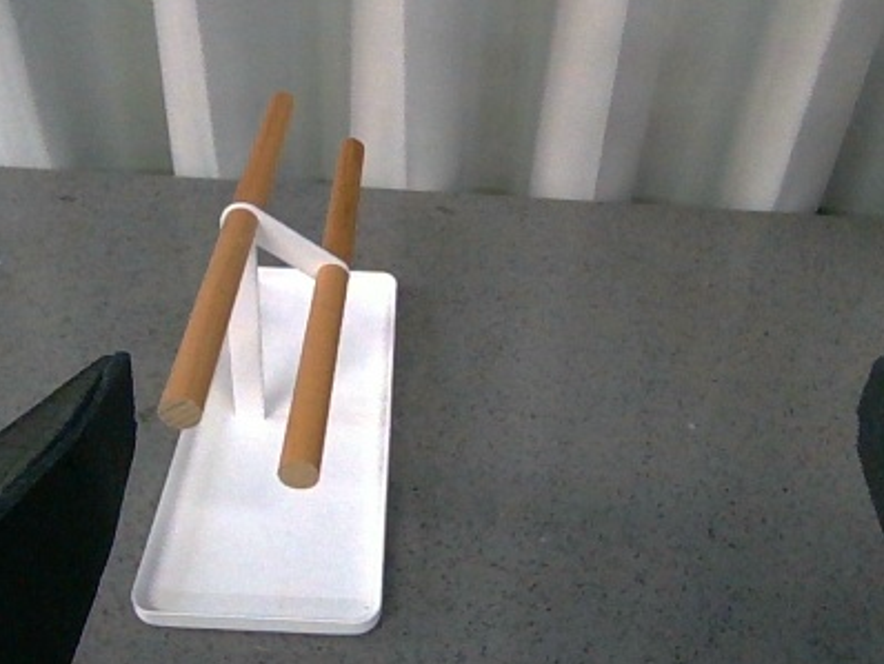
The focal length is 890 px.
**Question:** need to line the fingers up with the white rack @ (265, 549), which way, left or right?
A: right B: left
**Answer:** B: left

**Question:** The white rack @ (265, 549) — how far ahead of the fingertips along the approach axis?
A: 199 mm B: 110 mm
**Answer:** A: 199 mm

